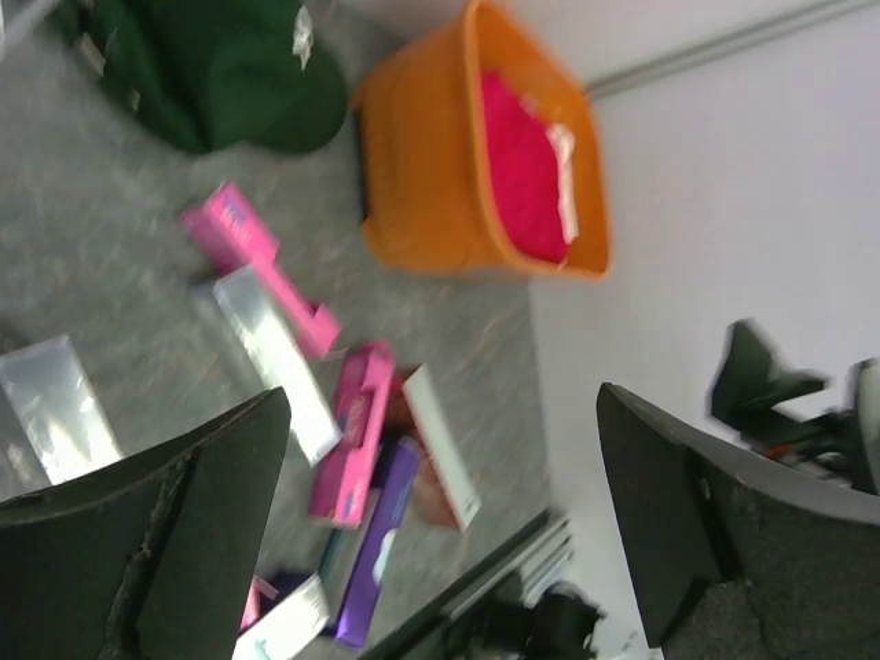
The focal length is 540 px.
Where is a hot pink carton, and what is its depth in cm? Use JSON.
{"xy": [224, 226], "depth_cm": 40.7}
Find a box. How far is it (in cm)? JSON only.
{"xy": [447, 501], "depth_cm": 58.9}
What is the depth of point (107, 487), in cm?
8.1
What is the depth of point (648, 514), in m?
0.111
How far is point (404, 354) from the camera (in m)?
0.636
